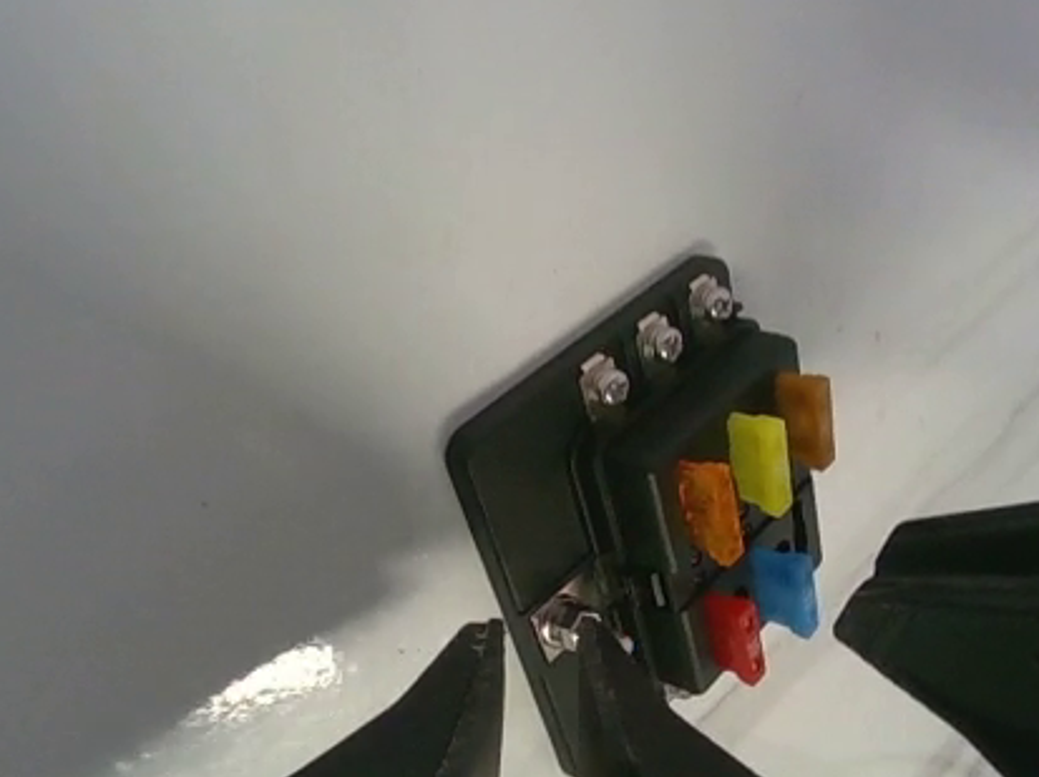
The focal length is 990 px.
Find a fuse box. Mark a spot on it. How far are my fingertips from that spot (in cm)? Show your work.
Where the fingertips would meet: pixel (496, 633), depth ≈ 15.0 cm
Fuse box: pixel (635, 479), depth ≈ 16.8 cm
Ahead = object depth - fingertip depth = 16.8 - 15.0 = 1.8 cm
Right of the fingertips ≈ 2.3 cm
Down from the fingertips ≈ -2.4 cm
Distance = √(ahead² + right² + down²) = √(1.8² + 2.3² + (-2.4)²) = 3.8 cm
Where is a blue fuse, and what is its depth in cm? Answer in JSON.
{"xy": [781, 574], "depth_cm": 18.8}
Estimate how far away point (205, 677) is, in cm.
13.5
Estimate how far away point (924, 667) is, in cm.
16.8
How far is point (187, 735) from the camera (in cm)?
13.5
